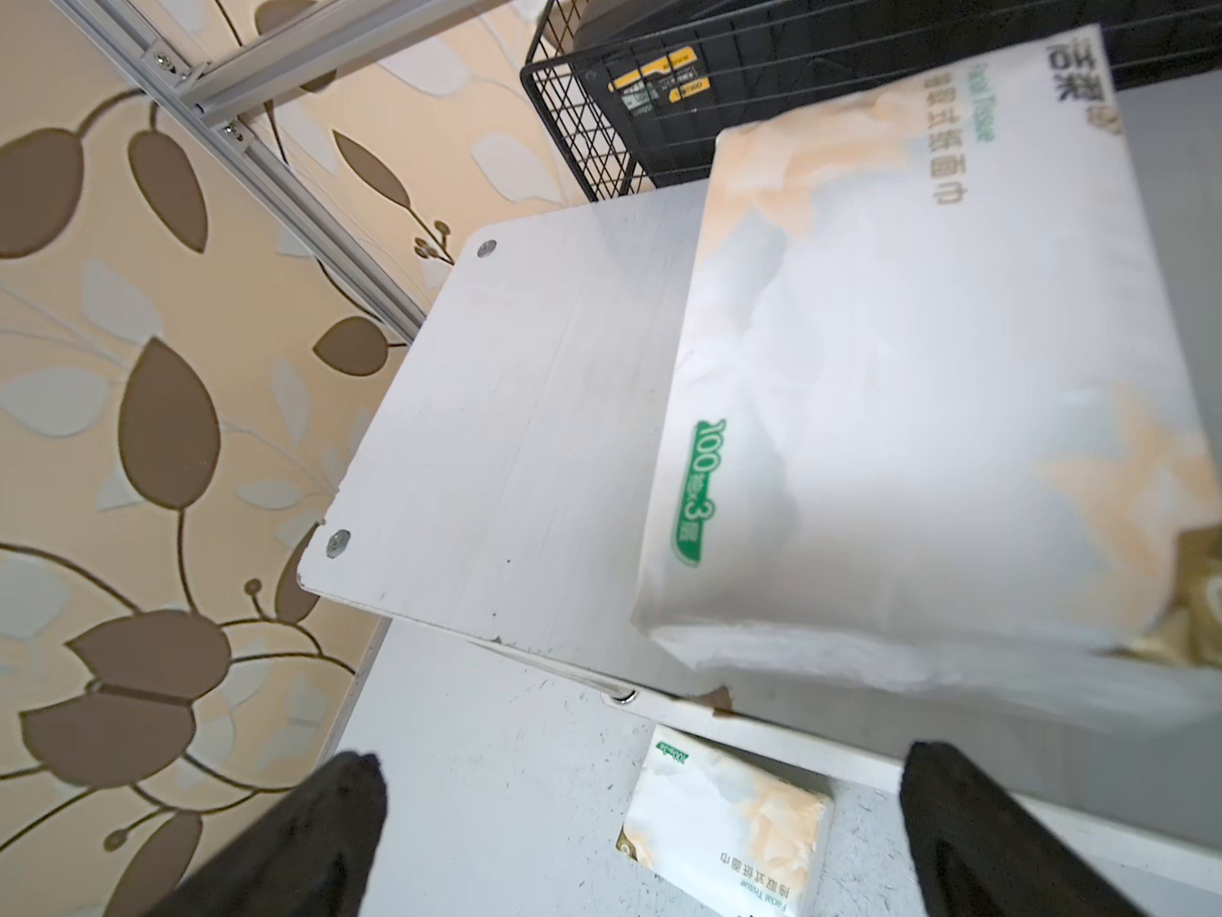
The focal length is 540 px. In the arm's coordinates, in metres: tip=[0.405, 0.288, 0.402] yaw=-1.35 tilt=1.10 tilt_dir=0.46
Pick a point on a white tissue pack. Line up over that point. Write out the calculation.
White tissue pack: pixel (938, 513)
Where the gripper would land: (856, 842)
Offset right in the image: about 0.058 m
Offset up in the image: about 0.035 m
Image right, in the arm's axes = (cos(yaw), sin(yaw)) = (cos(-1.35), sin(-1.35)) = (0.219, -0.976)
Image up, in the arm's axes = (-sin(yaw), cos(yaw)) = (0.976, 0.219)
Move = offset right * image right + offset up * image up = 0.058 * (0.219, -0.976) + 0.035 * (0.976, 0.219) = (0.047, -0.049) m
New position = tip + move = (0.405, 0.288) + (0.047, -0.049) = (0.452, 0.239) m
Distance to move = sqrt(0.047^2 + (-0.049)^2) = 0.068 m
Lined up to begin with (within 0.02 m)? 0.068 >= 0.02, so no
